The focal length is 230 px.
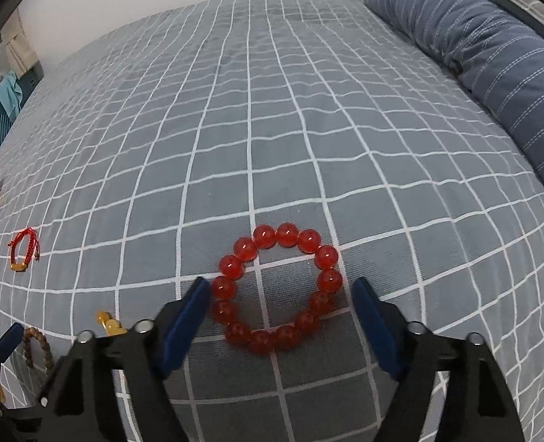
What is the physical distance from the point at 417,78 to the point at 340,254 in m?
0.361

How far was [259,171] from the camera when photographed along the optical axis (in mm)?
166

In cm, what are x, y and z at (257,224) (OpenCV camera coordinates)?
(-0.9, 0.2, 14.3)

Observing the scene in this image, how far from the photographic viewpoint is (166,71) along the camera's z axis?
0.997 ft

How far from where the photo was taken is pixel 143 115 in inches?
9.18

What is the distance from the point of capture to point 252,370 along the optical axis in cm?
10.1

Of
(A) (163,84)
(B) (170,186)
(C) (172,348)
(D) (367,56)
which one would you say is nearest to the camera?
(C) (172,348)

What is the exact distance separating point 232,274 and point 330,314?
5.8 centimetres

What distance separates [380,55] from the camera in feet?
1.045

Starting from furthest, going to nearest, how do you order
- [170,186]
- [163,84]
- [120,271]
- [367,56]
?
[367,56], [163,84], [170,186], [120,271]

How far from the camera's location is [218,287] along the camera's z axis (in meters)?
0.120

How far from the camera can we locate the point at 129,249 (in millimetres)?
138

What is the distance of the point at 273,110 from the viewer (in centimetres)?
21.3

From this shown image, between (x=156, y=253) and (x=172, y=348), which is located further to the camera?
(x=156, y=253)

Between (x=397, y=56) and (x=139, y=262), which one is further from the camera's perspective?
(x=397, y=56)

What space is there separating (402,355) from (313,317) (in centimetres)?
5.8

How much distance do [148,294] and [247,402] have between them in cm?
8.6

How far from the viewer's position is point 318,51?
310mm

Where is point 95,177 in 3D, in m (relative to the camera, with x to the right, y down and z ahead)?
(-0.185, -0.045, 0.183)

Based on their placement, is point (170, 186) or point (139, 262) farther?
point (170, 186)

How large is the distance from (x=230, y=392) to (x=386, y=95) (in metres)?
0.330

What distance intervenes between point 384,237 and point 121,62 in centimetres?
67.6

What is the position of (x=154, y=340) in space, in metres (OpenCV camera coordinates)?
(-0.042, 0.042, 0.066)
